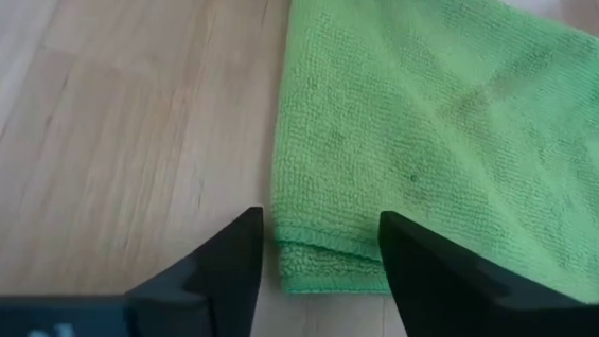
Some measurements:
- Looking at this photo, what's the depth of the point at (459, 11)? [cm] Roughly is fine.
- ~17 centimeters
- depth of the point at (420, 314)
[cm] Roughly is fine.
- ~8 centimeters
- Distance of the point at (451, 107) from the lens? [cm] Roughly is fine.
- ~15 centimeters
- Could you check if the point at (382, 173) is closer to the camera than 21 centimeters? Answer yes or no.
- yes
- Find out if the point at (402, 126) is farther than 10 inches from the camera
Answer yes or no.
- no
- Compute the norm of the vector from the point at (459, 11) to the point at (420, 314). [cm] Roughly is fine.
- ~16 centimeters
